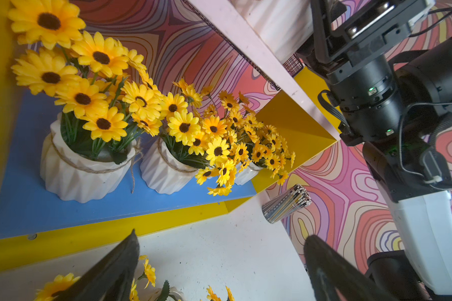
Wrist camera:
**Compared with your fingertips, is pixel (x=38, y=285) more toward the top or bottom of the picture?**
Pixel (x=38, y=285) is nearer the bottom of the picture than the fingertips.

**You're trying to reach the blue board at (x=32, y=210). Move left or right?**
Should be left.

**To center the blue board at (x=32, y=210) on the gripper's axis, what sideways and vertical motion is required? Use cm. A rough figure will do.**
Go 21 centimeters left and 5 centimeters down.

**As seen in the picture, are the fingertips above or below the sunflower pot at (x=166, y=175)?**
In the picture, the fingertips are below the sunflower pot at (x=166, y=175).

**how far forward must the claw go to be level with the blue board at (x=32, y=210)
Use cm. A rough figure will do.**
Around 7 centimeters forward.

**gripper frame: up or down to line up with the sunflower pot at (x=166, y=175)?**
Move the gripper down.

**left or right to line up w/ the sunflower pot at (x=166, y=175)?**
Left, judging by the image.

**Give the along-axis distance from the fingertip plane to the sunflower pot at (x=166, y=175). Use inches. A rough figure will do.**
About 6 inches, forward only.

